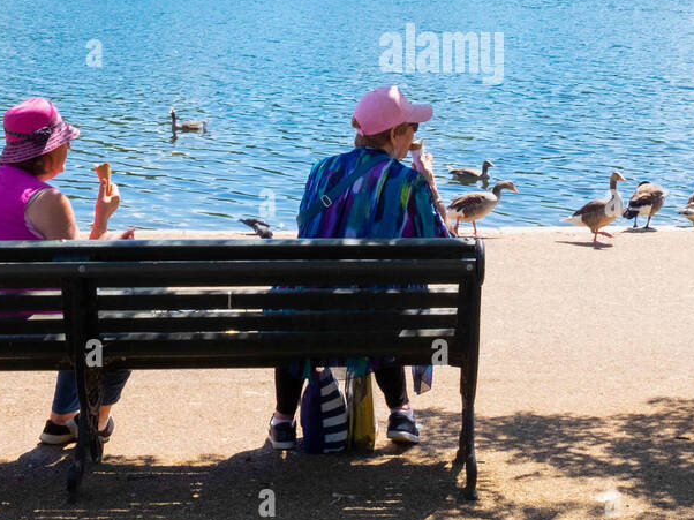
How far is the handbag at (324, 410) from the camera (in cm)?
594.5
